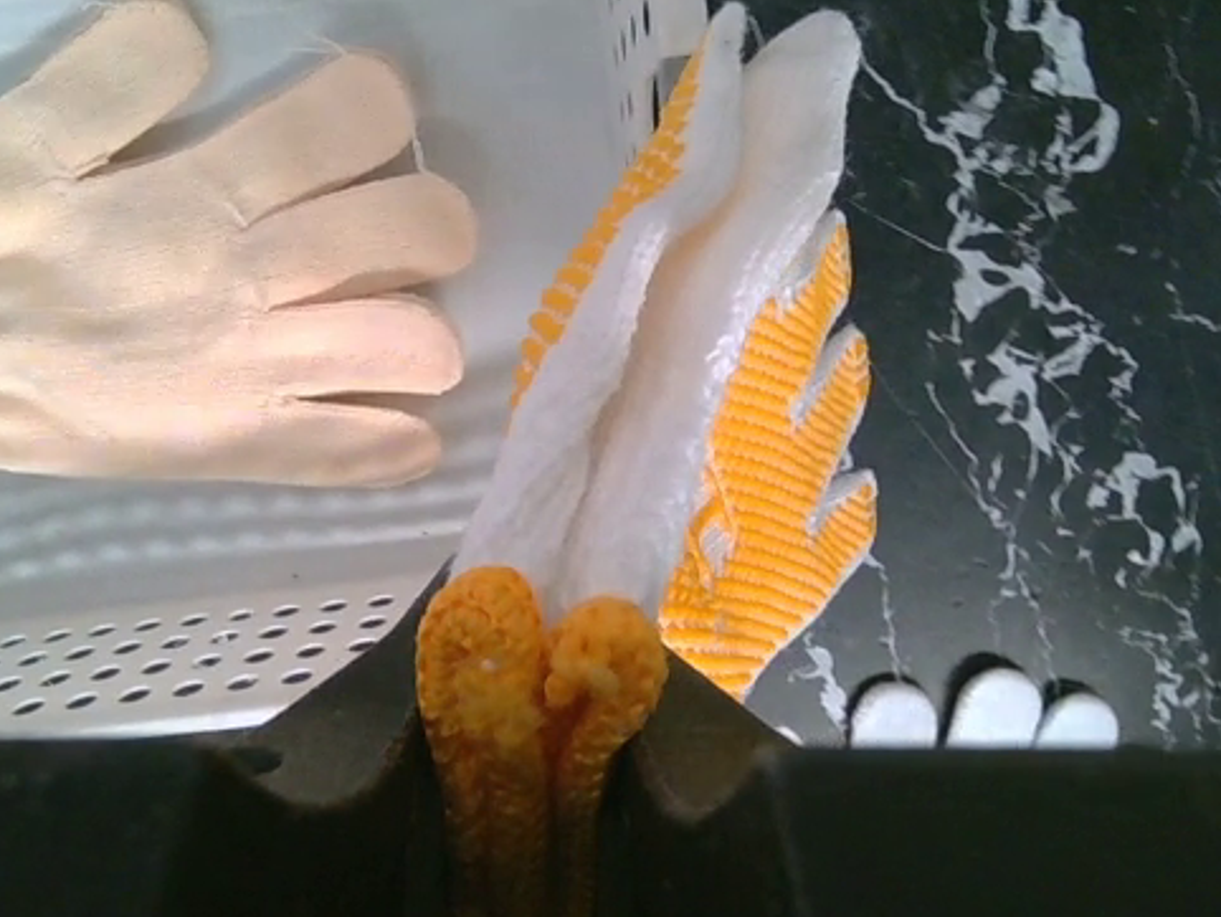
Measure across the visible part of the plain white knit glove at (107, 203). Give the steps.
Actual size ~ 13.9 cm
Opposite edges: (106, 4), (110, 475)
Size in pixels = sqrt((110 - 106)**2 + (475 - 4)**2) = 471 px
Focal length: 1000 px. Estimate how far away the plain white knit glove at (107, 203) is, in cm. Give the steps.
Depth = focal length * actual size / size in pixels = 1000 * 13.9 / 471 = 29.5 cm
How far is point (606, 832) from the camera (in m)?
0.066
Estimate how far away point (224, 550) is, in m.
0.329
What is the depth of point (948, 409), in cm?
31.9
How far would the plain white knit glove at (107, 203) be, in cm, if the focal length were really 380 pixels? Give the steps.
Depth = focal length * actual size / size in pixels = 380 * 13.9 / 471 = 11.2 cm
